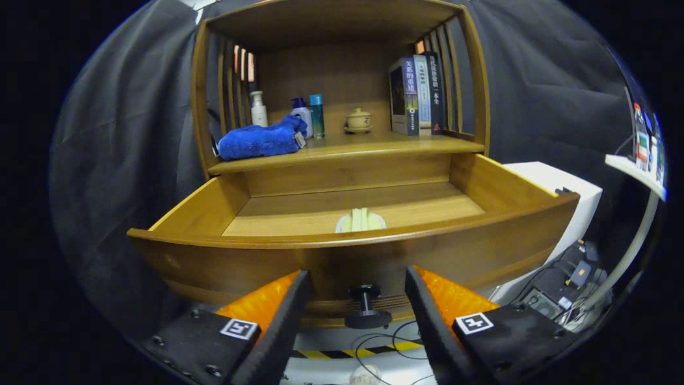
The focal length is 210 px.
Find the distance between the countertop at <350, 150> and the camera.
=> Approximately 37.9 cm.
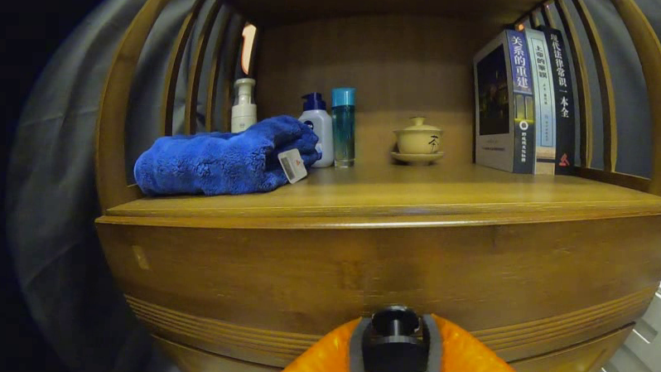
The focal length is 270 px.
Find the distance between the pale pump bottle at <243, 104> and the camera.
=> Approximately 44.5 cm.
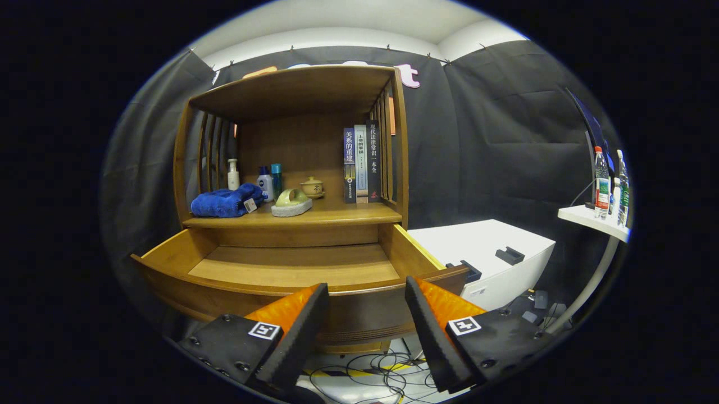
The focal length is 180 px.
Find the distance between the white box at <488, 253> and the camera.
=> Approximately 42.4 cm.
